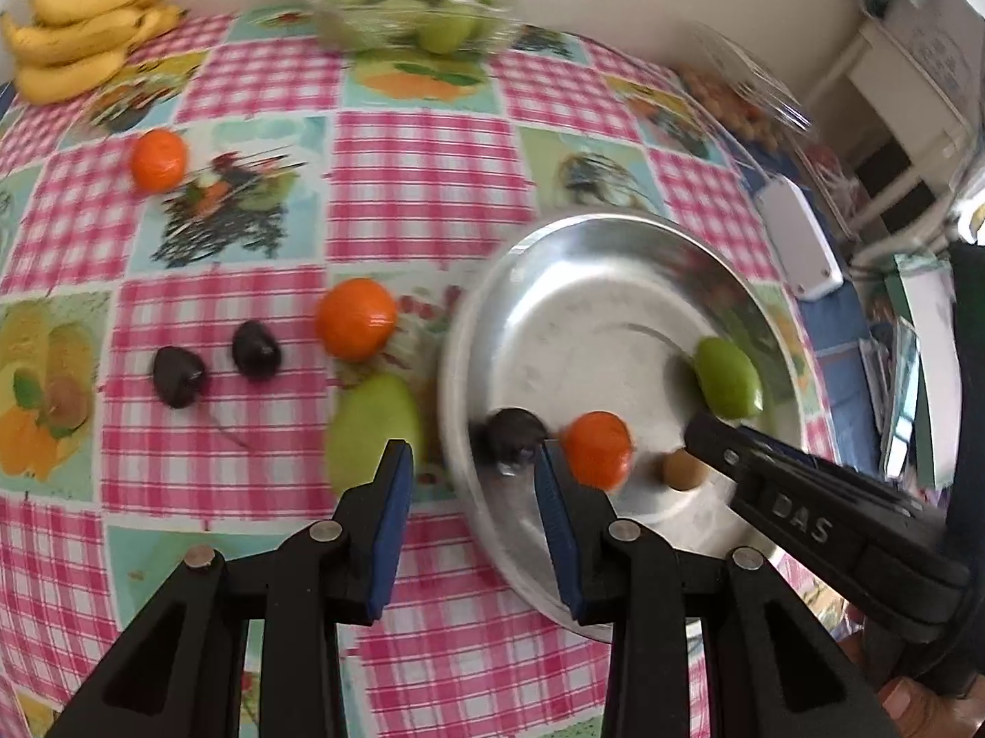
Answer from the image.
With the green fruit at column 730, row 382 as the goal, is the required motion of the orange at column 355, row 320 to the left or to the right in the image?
right

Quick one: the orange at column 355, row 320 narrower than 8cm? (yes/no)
yes

